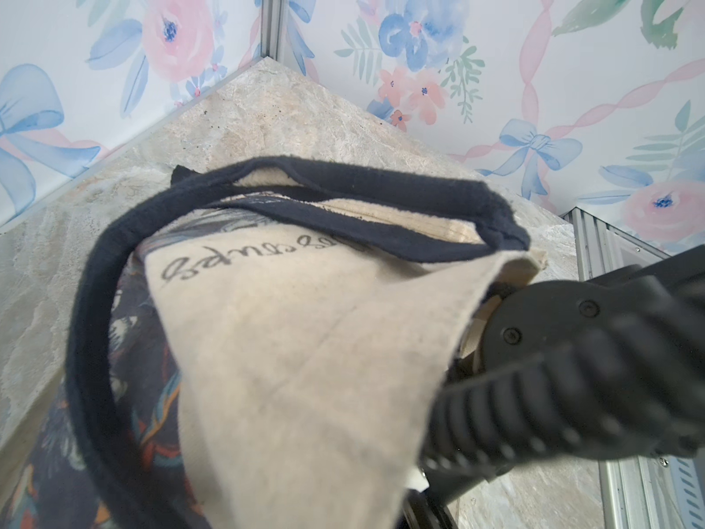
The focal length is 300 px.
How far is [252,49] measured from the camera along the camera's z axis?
57.9cm

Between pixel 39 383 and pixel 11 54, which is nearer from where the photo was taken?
pixel 39 383

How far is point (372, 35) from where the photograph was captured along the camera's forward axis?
0.557 m

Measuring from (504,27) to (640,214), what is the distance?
1.405 ft

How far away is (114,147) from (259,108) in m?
0.227

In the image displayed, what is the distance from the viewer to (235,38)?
52.1 cm

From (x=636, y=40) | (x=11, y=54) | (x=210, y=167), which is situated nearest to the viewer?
(x=11, y=54)

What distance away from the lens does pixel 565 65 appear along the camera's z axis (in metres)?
0.497

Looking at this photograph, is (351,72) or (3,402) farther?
(351,72)

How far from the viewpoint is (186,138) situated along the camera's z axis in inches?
16.60

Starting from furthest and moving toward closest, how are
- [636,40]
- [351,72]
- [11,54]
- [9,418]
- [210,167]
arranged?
1. [351,72]
2. [636,40]
3. [210,167]
4. [11,54]
5. [9,418]

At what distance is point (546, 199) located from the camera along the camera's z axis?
64.8 centimetres

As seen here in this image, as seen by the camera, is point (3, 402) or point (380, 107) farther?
point (380, 107)

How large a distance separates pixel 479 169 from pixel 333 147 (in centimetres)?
33.3

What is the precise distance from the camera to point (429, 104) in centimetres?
60.1

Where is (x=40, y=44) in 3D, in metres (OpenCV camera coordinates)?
(-0.306, -0.203, 0.273)

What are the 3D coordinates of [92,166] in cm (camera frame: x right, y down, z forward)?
(-33.2, -11.7, 35.8)

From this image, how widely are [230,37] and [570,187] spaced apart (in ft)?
2.285

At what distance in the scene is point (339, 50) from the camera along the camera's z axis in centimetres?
59.1

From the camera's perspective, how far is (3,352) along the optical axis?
236mm

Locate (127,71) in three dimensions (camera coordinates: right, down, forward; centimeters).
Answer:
(-29.0, -23.3, 36.6)

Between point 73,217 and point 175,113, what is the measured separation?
0.214 meters

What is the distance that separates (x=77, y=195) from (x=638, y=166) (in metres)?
0.864
